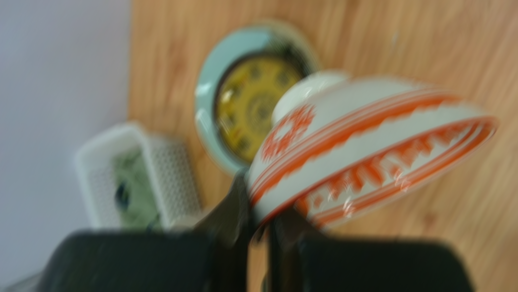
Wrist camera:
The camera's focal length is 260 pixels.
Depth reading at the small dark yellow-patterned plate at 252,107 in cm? ~35.8 cm
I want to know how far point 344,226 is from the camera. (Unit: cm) ~34.3 cm
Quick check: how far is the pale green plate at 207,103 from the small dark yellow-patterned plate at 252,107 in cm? ~7.3 cm
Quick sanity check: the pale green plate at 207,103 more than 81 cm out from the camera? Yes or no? No
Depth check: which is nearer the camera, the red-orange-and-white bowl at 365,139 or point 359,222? The red-orange-and-white bowl at 365,139
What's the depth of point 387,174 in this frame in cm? ~16.1 cm
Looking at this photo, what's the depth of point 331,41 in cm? ~31.1 cm
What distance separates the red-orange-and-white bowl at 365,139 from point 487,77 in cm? ~24.5 cm
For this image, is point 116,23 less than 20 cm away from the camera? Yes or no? No
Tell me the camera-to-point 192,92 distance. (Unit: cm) ~45.7 cm
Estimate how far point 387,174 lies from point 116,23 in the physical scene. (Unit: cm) ~55.6 cm
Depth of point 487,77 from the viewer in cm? ~23.9 cm
